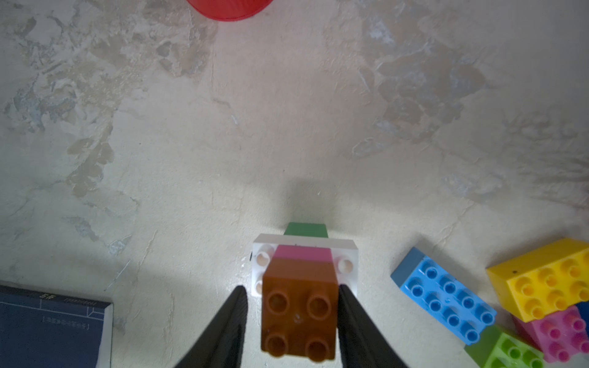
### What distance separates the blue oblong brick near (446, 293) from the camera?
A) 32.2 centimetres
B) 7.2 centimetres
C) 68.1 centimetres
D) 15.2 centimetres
D

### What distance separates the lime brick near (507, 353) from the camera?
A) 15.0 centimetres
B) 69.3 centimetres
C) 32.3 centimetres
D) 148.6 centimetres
A

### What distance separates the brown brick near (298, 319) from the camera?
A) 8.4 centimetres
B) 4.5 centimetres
A

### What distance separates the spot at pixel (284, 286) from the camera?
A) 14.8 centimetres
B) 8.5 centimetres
B

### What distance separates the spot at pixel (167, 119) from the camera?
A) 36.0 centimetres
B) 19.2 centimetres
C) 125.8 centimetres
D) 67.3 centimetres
B

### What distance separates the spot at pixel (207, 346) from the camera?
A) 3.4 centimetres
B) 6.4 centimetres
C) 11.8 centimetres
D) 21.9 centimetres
B

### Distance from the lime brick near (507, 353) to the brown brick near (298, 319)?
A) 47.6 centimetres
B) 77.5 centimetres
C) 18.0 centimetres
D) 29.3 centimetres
C

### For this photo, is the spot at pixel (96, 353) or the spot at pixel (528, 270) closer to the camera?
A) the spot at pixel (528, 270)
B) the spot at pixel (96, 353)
A

